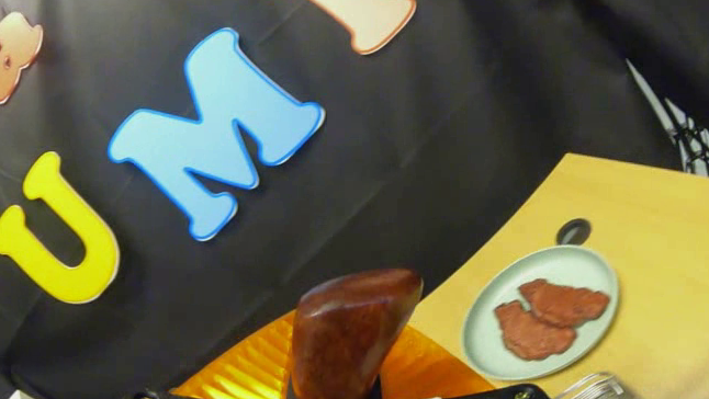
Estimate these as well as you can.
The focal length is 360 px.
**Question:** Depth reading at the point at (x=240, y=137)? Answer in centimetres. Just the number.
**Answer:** 60.1

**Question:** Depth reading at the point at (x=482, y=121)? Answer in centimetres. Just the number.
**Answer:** 62.7

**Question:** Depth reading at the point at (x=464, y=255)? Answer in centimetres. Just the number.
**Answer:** 66.8

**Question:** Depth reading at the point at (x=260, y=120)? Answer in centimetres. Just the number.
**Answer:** 60.0

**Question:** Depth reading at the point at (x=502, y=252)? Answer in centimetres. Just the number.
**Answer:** 52.8

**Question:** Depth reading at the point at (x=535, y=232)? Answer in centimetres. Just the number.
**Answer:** 50.2

